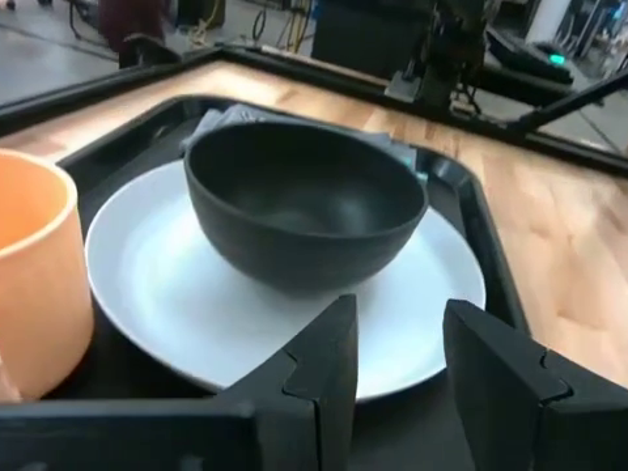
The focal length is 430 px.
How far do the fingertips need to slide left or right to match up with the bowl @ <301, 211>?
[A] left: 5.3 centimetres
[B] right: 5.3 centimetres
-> A
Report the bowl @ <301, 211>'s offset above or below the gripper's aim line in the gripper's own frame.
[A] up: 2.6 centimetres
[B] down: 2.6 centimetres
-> B
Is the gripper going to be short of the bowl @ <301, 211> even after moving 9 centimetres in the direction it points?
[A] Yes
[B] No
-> A
